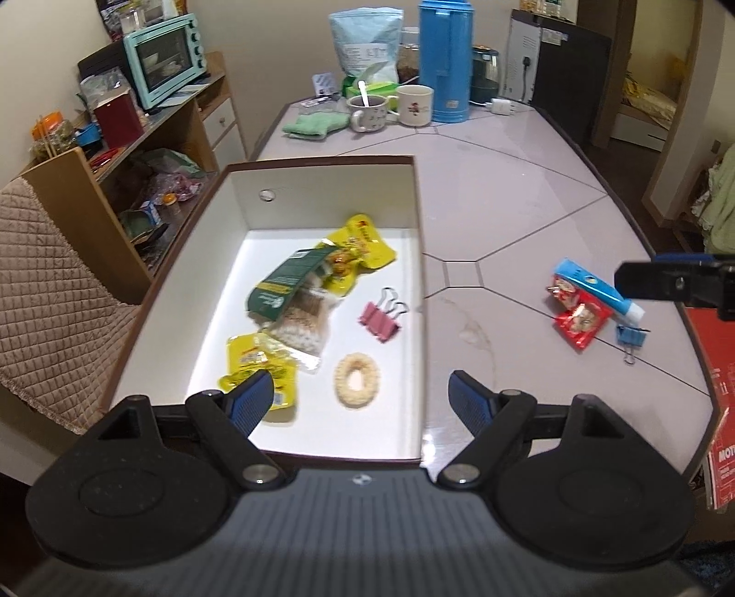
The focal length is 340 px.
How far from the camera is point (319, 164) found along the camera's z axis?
0.410 m

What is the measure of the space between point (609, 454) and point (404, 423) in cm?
27.1

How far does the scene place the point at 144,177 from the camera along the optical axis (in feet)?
3.494

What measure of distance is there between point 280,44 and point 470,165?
1.060m

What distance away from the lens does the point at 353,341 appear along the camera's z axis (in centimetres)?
37.2

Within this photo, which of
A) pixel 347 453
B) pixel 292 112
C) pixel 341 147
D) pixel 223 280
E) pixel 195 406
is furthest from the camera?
pixel 292 112

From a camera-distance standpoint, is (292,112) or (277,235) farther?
(292,112)

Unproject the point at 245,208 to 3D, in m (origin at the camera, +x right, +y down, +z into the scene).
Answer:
(-0.172, -0.124, 0.470)

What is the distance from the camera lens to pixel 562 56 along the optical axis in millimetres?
796

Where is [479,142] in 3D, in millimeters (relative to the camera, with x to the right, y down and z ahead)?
(256, -331, 670)

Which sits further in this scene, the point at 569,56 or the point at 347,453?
the point at 569,56

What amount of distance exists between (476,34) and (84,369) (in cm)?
175.5

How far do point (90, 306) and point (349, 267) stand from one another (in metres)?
0.806

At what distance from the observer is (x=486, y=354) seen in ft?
1.175

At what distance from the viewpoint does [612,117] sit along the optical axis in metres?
1.939

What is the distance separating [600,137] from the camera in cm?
208.1

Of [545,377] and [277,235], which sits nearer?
[545,377]

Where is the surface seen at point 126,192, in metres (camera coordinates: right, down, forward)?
(-0.929, -0.394, 1.067)

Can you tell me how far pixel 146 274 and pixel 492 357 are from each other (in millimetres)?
940

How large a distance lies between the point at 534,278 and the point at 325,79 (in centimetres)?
78.1

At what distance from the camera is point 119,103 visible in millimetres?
660

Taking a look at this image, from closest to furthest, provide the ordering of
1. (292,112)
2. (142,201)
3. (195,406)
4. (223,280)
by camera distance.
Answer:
1. (195,406)
2. (223,280)
3. (292,112)
4. (142,201)

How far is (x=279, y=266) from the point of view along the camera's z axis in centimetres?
43.2
